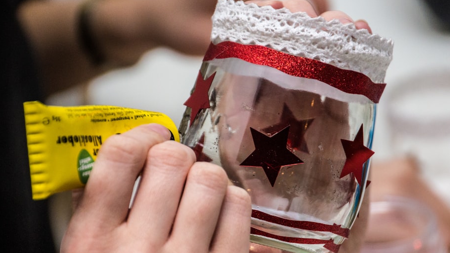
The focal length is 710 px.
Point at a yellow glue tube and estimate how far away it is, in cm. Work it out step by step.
Position in the image: (74, 141)
Edge pixels: (30, 160), (160, 113)
Apparent span = √((160 - 30)² + (160 - 113)²) = 138 px
Real span ≈ 4.9 cm
Depth = focal length × real span / apparent span = 710 × 4.9 / 138 = 25.2 cm
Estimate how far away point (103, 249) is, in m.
0.256
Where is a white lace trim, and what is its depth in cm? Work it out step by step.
Position in the image: (303, 37)
Edge pixels: (214, 15), (391, 58)
Apparent span = √((391 - 214)² + (58 - 15)²) = 182 px
Real span ≈ 6.7 cm
Depth = focal length × real span / apparent span = 710 × 6.7 / 182 = 26.1 cm
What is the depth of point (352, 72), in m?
0.265
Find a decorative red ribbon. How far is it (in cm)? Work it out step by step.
Position in the image: (298, 68)
Edge pixels: (209, 45), (383, 89)
Apparent span = √((383 - 209)² + (89 - 45)²) = 179 px
Real span ≈ 6.6 cm
Depth = focal length × real span / apparent span = 710 × 6.6 / 179 = 26.2 cm
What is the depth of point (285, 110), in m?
0.266
